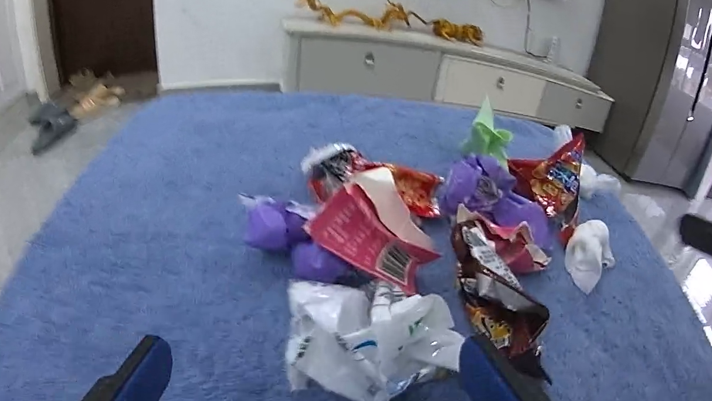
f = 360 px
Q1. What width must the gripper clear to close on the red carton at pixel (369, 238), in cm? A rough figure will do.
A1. I'd put it at 5 cm.

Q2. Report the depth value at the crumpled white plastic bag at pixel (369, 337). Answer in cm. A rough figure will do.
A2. About 14 cm.

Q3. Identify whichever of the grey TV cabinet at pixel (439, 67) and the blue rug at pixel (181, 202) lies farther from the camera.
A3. That's the grey TV cabinet.

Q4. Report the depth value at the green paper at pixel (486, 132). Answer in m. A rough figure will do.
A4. About 0.28 m.

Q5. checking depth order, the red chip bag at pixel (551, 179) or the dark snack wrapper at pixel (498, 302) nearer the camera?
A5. The dark snack wrapper is nearer.

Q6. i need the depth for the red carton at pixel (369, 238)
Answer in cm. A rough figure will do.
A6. Roughly 19 cm.

